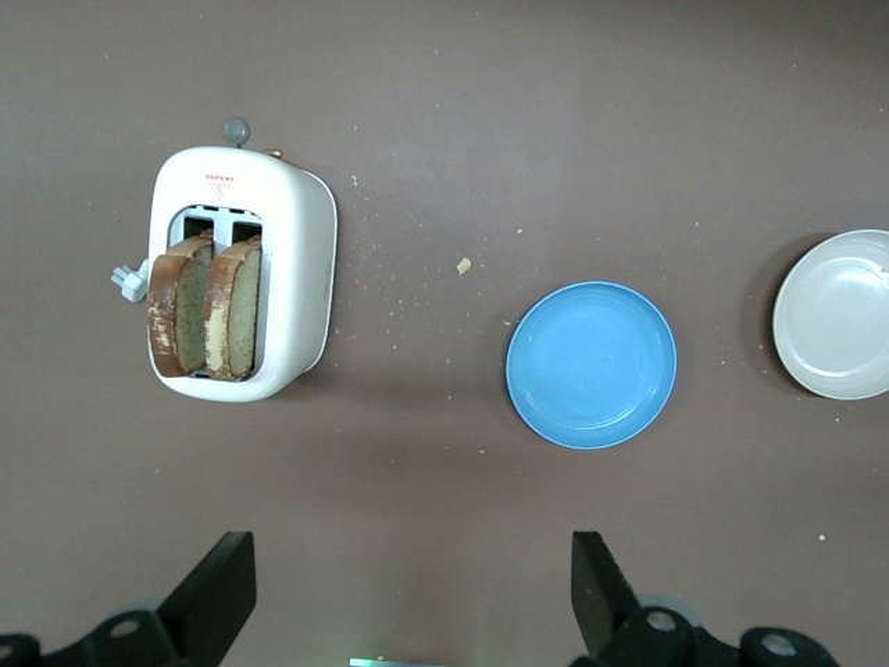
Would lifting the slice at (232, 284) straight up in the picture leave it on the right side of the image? no
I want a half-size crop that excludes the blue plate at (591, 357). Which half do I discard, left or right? right
